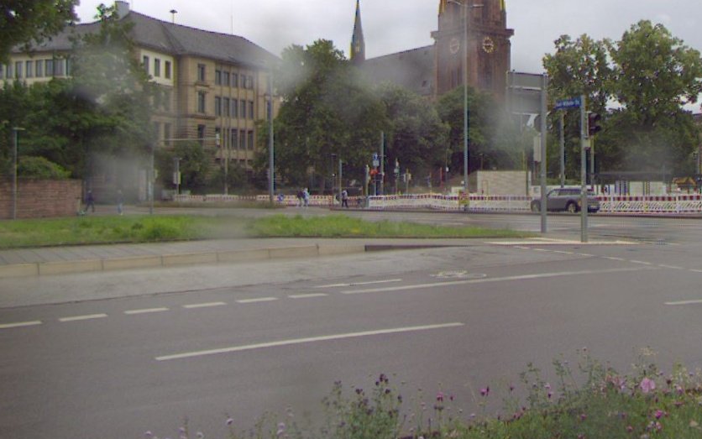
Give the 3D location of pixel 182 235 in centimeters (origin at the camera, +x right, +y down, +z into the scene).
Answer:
(-353, 31, 1771)

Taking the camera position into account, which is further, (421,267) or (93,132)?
(93,132)

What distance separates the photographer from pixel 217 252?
15163 millimetres

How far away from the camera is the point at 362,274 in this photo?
12.1 metres

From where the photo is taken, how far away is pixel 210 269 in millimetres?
15181

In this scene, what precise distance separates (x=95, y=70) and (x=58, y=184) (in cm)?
1496

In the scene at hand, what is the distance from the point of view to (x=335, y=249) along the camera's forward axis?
16148mm

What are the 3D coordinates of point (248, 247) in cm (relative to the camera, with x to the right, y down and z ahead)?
(-189, 48, 1549)

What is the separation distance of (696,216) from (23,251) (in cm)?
3701

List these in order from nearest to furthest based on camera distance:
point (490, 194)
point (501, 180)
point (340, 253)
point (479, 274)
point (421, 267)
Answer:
point (479, 274) → point (421, 267) → point (340, 253) → point (490, 194) → point (501, 180)

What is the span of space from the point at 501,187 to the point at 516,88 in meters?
35.5

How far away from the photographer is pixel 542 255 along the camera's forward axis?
14.0m

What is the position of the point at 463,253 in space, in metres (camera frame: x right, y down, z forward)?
(2.01, 0.56, 14.62)

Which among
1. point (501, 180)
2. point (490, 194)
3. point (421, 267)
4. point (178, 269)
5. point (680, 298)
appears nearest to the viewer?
point (680, 298)

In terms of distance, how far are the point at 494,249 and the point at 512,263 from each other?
213 centimetres

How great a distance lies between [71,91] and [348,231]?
4534 cm

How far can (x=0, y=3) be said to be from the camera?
64.7 feet

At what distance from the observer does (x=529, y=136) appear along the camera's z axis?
90.6ft

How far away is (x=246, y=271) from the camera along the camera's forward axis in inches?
515

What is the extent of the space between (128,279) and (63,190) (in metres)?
42.3

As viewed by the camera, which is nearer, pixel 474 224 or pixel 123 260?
pixel 123 260

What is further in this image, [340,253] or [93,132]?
[93,132]

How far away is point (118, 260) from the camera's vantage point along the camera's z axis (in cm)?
1441
